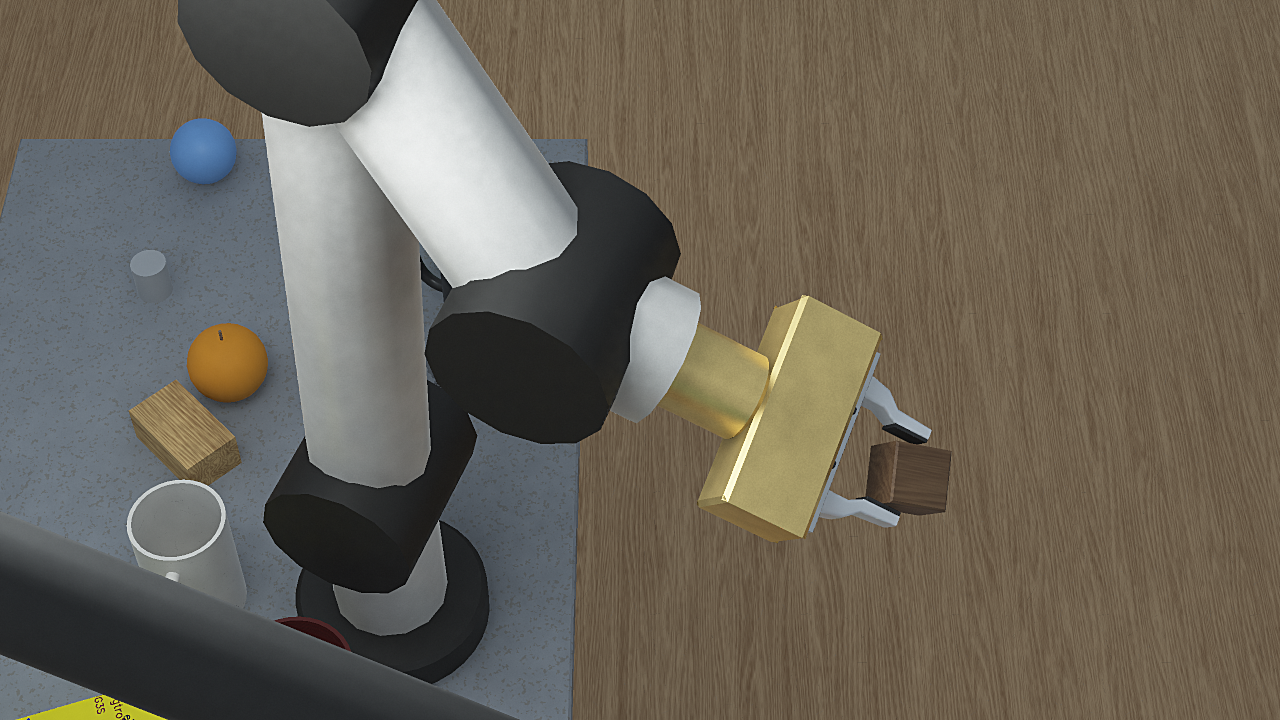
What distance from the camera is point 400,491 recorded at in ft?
4.643

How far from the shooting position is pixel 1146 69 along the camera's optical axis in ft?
10.204

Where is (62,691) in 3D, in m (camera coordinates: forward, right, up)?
(1.562, -0.419, -0.241)

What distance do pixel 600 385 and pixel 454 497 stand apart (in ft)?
1.811

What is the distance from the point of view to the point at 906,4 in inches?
126.00

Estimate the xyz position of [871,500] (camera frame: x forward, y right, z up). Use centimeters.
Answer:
(123.6, 13.3, -8.1)

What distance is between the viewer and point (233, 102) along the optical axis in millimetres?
3078

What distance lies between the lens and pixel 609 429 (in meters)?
2.707

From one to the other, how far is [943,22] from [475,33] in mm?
690

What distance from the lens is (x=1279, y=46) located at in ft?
10.299

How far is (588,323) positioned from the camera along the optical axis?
113.4 cm

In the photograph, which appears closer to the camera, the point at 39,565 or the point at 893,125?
the point at 39,565

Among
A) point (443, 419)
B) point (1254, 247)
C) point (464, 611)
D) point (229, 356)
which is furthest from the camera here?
point (1254, 247)

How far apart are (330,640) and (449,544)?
0.151 meters

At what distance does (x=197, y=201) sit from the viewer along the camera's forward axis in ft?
6.121

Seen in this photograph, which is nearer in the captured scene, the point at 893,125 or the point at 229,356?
the point at 229,356

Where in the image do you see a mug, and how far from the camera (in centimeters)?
(184, 531), 159.7 centimeters

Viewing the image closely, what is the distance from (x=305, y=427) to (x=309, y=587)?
0.224 meters
